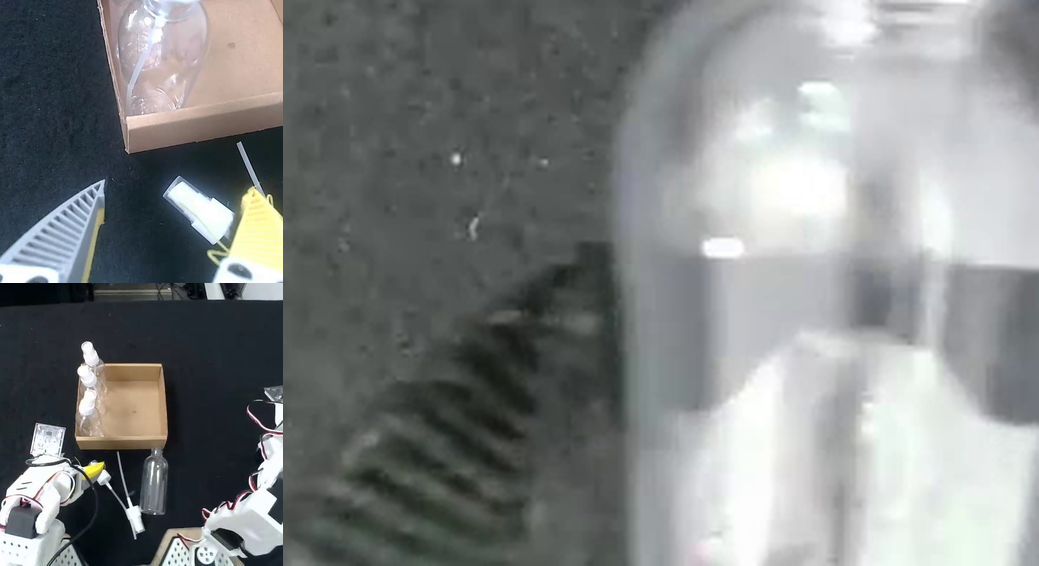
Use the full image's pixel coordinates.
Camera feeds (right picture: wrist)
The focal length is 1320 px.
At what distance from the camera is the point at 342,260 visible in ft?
0.512

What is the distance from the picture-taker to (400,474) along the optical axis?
4.16 inches

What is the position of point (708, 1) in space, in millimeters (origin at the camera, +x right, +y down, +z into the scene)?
(5, -28, 128)

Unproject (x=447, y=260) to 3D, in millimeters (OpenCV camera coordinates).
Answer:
(-24, -3, 154)

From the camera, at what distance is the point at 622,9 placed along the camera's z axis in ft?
0.433

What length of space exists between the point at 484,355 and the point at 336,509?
1.9 centimetres

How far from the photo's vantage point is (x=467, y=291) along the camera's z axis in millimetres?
157

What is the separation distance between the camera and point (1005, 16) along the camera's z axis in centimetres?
11.8

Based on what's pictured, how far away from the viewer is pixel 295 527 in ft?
0.326

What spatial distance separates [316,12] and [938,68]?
0.211ft

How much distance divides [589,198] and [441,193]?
0.016m

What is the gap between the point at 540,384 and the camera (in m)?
0.115

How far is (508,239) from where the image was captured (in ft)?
0.497
